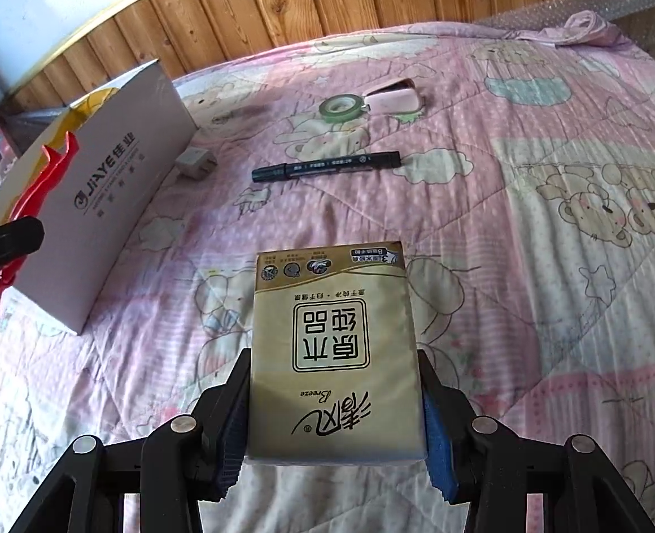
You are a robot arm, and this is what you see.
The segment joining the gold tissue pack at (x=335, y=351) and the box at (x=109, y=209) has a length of 31.3cm.
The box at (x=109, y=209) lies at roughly 30.2cm from the camera.
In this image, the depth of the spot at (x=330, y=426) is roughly 8.9cm.
